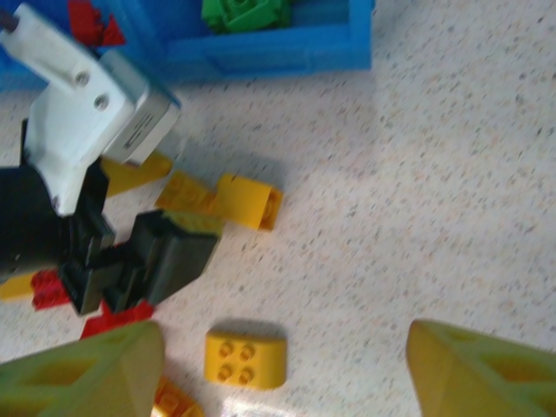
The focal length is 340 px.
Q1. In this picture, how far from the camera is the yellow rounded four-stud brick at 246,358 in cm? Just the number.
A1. 23.7

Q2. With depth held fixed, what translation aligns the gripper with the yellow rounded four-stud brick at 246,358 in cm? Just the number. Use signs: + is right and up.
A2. [-2.5, -12.4]

